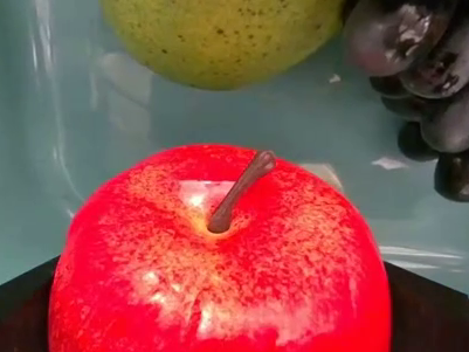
<question>Does the straight-line distance between the gripper's fingertips and the red apple exceed 1 inch? Write 1 for yes and 0 for no.</question>
<answer>1</answer>
<question>To get to the pear, does the red apple need to travel up or down in the frame?</question>
<answer>Up</answer>
